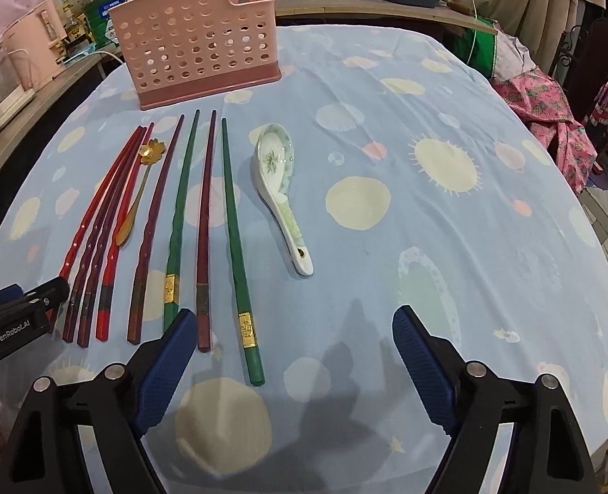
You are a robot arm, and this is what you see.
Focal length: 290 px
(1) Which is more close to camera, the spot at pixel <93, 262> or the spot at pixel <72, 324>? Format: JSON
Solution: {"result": "spot at pixel <72, 324>"}
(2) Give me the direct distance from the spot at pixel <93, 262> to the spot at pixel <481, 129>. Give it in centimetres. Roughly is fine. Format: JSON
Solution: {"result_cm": 38}
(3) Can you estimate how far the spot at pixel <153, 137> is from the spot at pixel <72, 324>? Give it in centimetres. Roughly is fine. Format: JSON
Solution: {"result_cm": 20}
